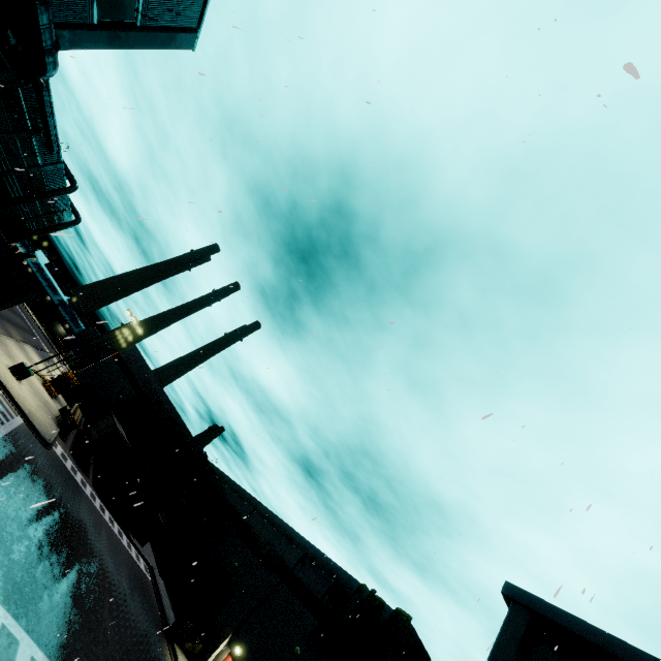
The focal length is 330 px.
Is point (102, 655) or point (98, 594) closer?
point (102, 655)

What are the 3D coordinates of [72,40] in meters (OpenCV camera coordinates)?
(-9.46, -10.64, 12.13)

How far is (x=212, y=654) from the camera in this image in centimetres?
2308

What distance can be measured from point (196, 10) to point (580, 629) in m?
32.3

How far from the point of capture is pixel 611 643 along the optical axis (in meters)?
14.7

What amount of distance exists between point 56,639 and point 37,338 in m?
72.9

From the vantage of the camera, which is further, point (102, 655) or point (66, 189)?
point (66, 189)

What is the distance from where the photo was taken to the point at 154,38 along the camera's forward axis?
13.6 m

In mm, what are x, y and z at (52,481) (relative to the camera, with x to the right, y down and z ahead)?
(-17699, 9621, 21016)

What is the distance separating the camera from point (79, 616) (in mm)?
13797

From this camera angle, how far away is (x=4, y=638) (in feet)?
30.3

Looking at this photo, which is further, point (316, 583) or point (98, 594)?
point (316, 583)

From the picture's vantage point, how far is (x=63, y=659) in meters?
11.1

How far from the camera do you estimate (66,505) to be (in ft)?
68.1

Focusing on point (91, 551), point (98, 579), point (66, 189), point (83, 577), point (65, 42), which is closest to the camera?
point (65, 42)

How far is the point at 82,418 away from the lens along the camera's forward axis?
3734 cm

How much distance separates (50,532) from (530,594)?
24853 mm

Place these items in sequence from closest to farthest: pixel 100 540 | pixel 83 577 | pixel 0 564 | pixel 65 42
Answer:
pixel 0 564
pixel 65 42
pixel 83 577
pixel 100 540

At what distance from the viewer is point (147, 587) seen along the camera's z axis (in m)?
26.5

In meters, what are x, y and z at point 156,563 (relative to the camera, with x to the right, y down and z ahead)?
(-18.59, 24.88, 35.31)

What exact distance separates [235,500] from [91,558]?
73.5 feet

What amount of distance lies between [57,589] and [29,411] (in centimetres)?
1688

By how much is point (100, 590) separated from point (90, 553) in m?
2.85
